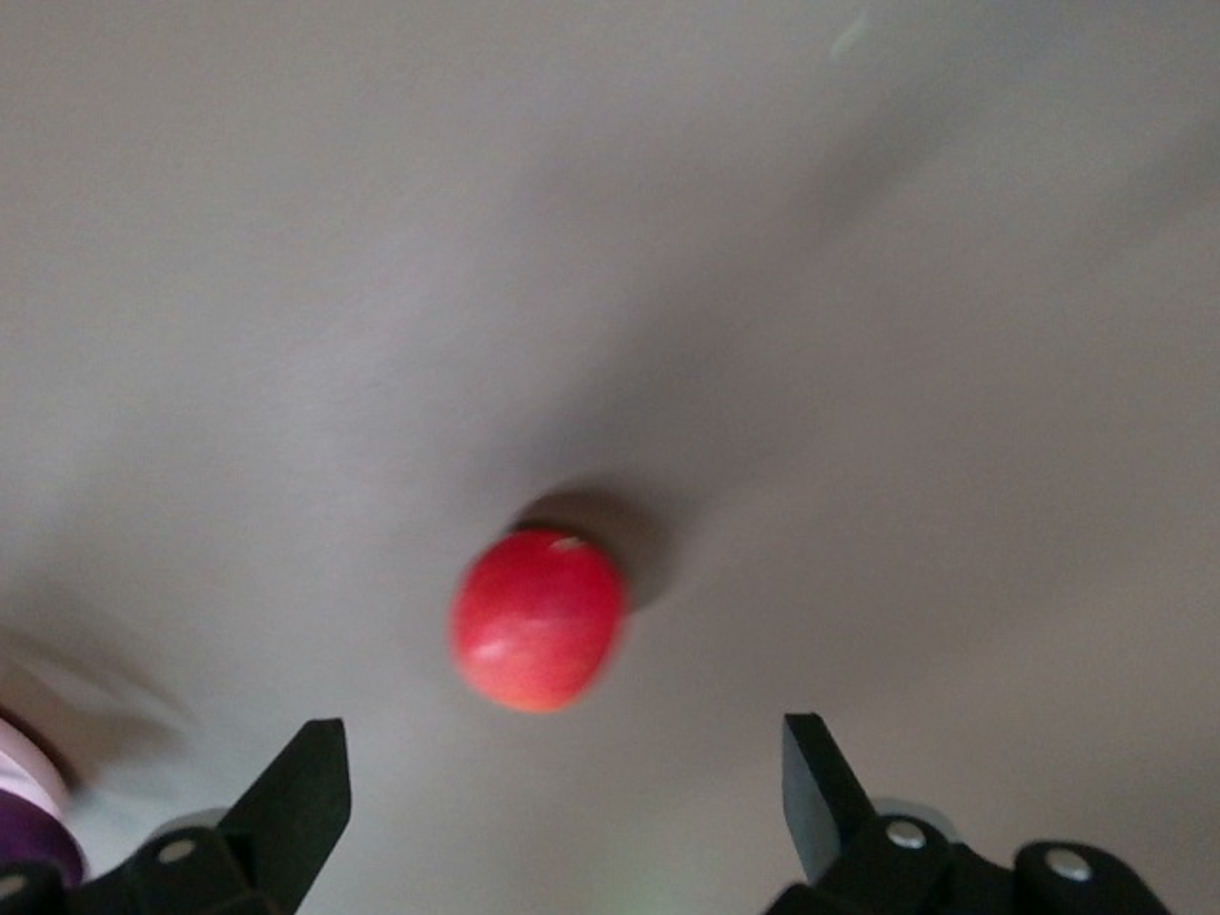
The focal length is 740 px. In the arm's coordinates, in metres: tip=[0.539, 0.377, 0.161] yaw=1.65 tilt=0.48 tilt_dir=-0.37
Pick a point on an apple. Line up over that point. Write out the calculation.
Apple: at (536, 622)
Going straight down, the gripper lands at: (670, 404)
Error right in the image ≈ -0.043 m
Error up in the image ≈ -0.069 m
Image right, in the arm's axes = (cos(yaw), sin(yaw)) = (cos(1.65), sin(1.65)) = (-0.079, 0.997)
Image up, in the arm's axes = (-sin(yaw), cos(yaw)) = (-0.997, -0.079)
Move = error right · image right + error up · image up = -0.043 · (-0.079, 0.997) + (-0.069) · (-0.997, -0.079) = (0.072, -0.037) m
Target = tip + move = (0.539, 0.377) + (0.072, -0.037) = (0.611, 0.340) m
Length of the move = √(0.072² + (-0.037)²) = 0.081 m
Lined up before moving (within 0.02 m)? 0.081 ≥ 0.02, so no
